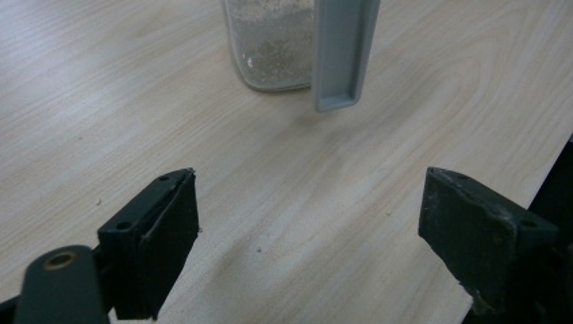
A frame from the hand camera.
If I'm looking through this camera, how far away is pixel x=187, y=234 (centimetres)? A rough figure will do. Just the number.
9
depth check: pixel x=102, y=80 beyond pixel x=349, y=255? (Y/N)
Y
Report the depth value at pixel x=107, y=72. (in centimetres) A rough figure will do. Just the number.
18
Camera-to-pixel x=93, y=232 range (centimetres)? A rough figure will do. Just the number.
13
What is the distance between the camera and pixel x=227, y=189 (centimetres)? A rough figure will do. Just the number.
14
Estimate depth: pixel x=91, y=216. (in centimetres) A rough figure will do. Just the number.
13
Tell me how far it is between pixel x=349, y=255 and pixel x=227, y=189. (in centimetres) A rough figure will do. Just the number.
6
Can you measure pixel x=91, y=216 to pixel x=102, y=80 (centimetres)? A rough figure will do. Just the number.
9
